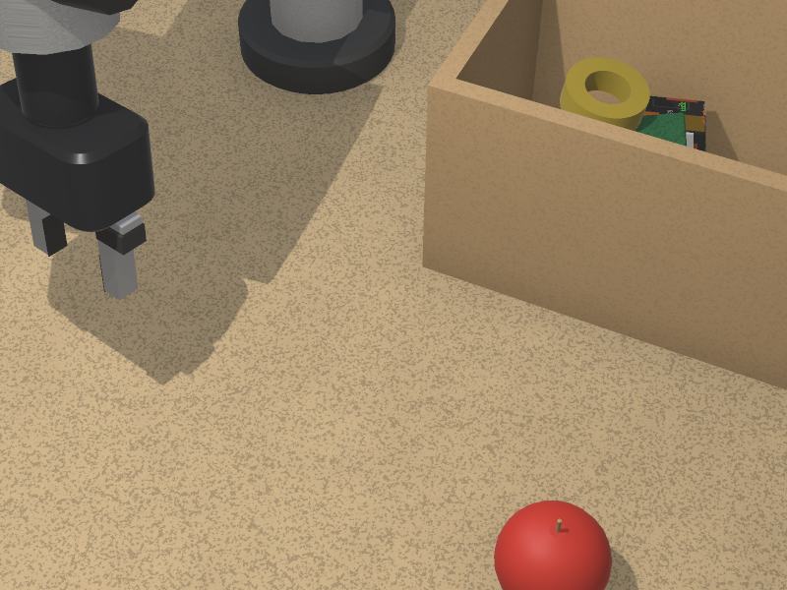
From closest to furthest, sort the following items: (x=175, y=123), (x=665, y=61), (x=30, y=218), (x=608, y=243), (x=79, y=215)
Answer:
(x=79, y=215) → (x=30, y=218) → (x=608, y=243) → (x=665, y=61) → (x=175, y=123)

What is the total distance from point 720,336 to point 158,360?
0.382 m

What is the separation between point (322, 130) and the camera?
1.073m

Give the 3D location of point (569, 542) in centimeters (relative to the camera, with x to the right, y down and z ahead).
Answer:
(9.9, 13.9, 74.7)

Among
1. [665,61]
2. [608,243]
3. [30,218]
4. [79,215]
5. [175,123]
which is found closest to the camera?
[79,215]

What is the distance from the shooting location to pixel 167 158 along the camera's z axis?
104.9cm

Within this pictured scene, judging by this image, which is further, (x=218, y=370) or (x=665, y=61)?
(x=665, y=61)

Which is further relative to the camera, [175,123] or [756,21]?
[175,123]

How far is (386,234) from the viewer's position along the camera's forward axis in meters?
0.994

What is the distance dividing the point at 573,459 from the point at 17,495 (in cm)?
35.6

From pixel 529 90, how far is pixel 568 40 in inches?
2.20

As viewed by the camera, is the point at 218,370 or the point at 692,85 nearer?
the point at 218,370

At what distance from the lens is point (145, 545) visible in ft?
2.677

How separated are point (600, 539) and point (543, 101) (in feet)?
1.388

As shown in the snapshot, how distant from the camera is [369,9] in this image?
1123 millimetres

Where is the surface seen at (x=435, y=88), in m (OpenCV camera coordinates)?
(0.027, -0.131, 0.845)

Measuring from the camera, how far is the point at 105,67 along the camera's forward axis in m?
1.125

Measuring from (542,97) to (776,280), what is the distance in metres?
0.297

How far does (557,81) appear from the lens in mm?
1042

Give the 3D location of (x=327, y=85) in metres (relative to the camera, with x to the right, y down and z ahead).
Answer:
(-0.055, -0.173, 1.091)

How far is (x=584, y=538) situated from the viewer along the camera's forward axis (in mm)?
751

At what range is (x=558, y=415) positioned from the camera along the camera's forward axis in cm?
88.3

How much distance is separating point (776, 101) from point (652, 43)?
9.9 centimetres
